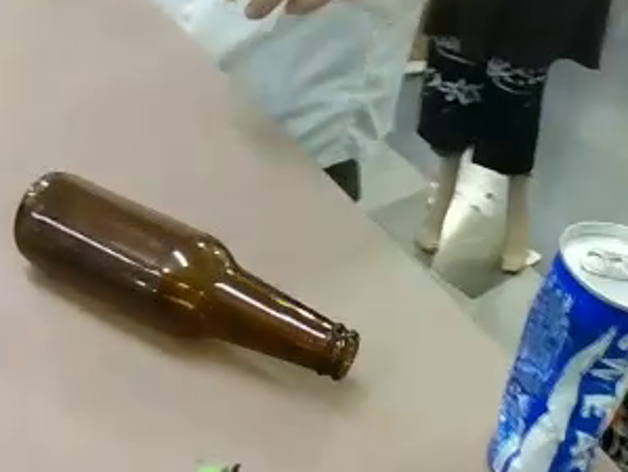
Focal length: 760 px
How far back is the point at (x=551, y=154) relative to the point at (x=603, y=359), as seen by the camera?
210.7cm
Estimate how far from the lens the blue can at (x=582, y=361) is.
27.6cm
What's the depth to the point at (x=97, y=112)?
55.8cm
